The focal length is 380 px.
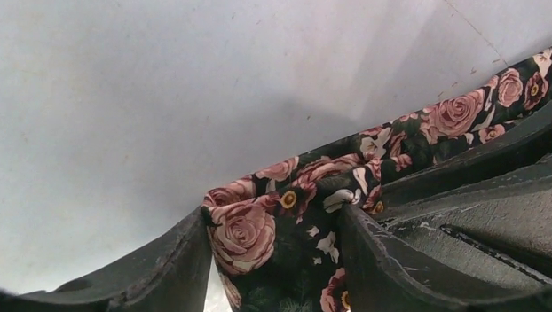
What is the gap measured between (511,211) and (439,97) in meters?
0.086

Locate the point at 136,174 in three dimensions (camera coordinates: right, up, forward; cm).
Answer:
(-4.9, -0.6, 13.6)

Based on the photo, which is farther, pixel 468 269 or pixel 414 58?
pixel 414 58

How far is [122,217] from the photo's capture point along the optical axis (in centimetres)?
13.6

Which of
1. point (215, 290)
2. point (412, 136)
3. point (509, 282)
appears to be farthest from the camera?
point (412, 136)

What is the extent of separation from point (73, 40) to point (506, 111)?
0.215 meters

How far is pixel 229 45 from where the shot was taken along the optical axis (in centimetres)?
14.3

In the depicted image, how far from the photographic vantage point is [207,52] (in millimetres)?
140

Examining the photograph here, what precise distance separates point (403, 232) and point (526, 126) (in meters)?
0.074

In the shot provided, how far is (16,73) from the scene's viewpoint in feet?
0.381

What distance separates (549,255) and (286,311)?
3.61 inches

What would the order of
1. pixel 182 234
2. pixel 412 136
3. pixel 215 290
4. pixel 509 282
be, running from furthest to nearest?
pixel 412 136, pixel 215 290, pixel 509 282, pixel 182 234

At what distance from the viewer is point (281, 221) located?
135 mm

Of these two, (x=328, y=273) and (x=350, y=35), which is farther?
(x=350, y=35)

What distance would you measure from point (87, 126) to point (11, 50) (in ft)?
0.097

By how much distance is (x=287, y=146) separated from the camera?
6.32 inches

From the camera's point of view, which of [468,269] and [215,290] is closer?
[468,269]

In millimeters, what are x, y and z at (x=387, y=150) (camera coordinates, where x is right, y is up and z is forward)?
(51, 3, 175)

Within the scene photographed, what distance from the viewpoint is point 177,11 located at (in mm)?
133

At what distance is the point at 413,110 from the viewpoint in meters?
0.188

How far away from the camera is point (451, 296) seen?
0.060 m

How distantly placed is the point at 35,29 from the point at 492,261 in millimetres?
168

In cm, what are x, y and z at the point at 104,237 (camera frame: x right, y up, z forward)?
(-6.0, -2.9, 13.4)
